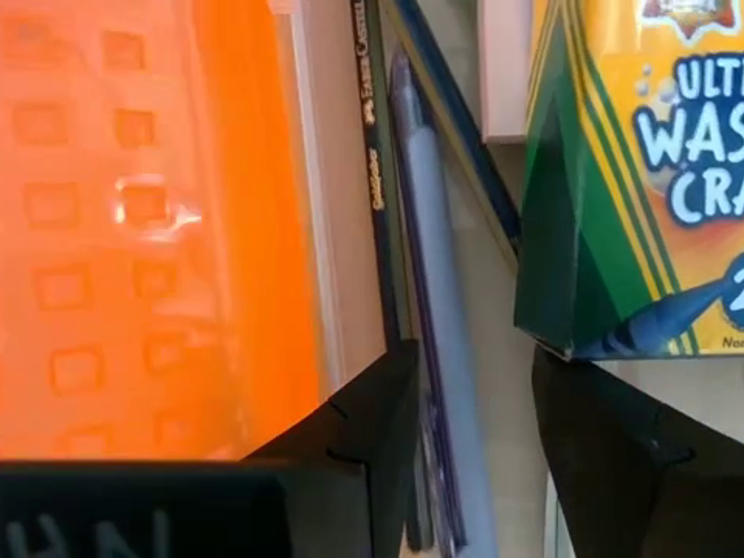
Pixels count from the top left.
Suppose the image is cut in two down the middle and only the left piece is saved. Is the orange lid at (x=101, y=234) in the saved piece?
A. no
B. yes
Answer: B
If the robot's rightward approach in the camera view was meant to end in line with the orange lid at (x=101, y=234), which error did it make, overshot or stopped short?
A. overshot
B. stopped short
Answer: A
